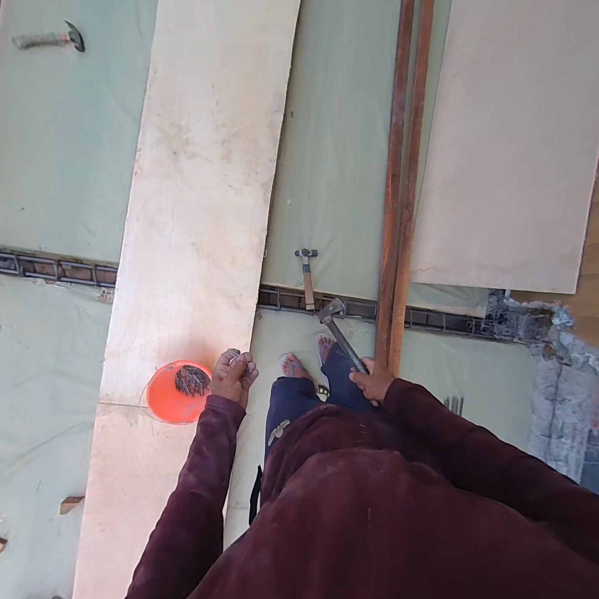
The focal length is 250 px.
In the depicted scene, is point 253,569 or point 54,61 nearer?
point 253,569

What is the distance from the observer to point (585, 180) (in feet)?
2.880

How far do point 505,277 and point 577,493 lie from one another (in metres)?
0.926

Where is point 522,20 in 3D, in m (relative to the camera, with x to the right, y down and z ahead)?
(0.852, -1.067, 0.963)

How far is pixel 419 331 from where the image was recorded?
4.435 feet

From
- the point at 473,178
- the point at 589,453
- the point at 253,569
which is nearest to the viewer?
the point at 253,569

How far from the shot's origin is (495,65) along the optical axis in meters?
1.051

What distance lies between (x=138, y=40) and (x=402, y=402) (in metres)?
1.819

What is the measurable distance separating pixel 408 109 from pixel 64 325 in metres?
1.958

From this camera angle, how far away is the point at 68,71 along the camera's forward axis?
3.785ft

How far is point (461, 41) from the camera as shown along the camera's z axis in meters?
1.145

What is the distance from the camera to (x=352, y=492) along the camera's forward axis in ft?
0.824

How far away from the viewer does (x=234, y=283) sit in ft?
3.662

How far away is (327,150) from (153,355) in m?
1.264

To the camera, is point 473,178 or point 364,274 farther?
point 364,274

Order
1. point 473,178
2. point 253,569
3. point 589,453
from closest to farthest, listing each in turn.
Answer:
point 253,569 → point 473,178 → point 589,453

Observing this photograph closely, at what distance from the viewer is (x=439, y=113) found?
126.0 centimetres

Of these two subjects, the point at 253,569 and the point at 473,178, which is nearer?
the point at 253,569

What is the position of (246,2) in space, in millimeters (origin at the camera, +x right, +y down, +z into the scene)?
(-228, -1284, 1092)

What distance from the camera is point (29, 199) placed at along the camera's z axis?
1157 mm

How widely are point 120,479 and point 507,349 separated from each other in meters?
1.980

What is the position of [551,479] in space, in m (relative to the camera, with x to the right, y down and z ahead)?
(0.301, 0.215, 0.301)

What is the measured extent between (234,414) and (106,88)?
1.614m
